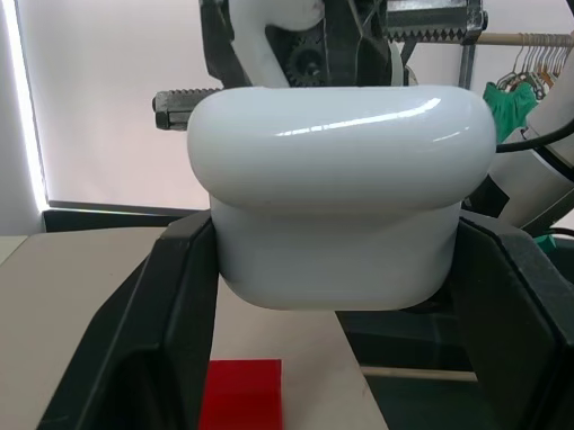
Say the depth of pixel column 270, row 202.
0.076 meters
Is pixel column 515, row 157 nearer the camera than pixel column 250, row 95 is? Return a boolean.
false
When you look at this photo, can you tell me which of the two, pixel column 323, row 399 or pixel column 489, row 254, is positioned farther away from the camera that took it?
pixel column 323, row 399
Camera distance of pixel column 362, row 117?
0.072 meters
What's the distance to pixel column 274, row 231 from the camera position?
0.086 meters
